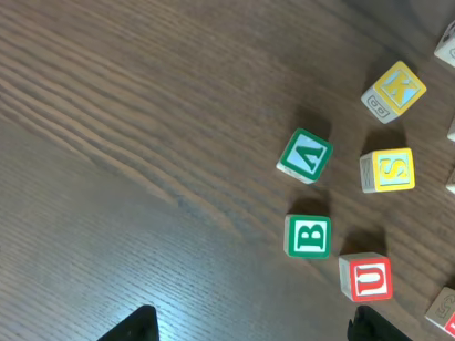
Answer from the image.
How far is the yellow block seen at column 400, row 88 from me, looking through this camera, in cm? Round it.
26 centimetres
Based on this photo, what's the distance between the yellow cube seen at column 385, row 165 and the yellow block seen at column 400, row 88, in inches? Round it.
2 inches
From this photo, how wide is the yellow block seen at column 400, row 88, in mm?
30 millimetres
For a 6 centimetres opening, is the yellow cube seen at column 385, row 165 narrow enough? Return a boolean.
true
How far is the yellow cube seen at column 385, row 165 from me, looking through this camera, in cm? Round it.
26 centimetres
